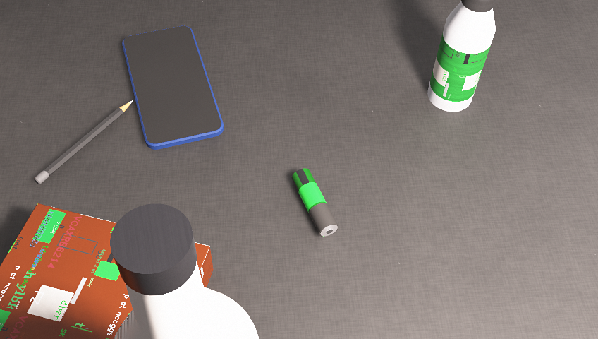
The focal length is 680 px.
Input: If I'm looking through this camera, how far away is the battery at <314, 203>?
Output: around 60.1cm
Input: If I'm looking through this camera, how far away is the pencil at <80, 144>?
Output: around 64.6cm
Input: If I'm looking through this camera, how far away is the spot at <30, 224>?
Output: around 55.2cm
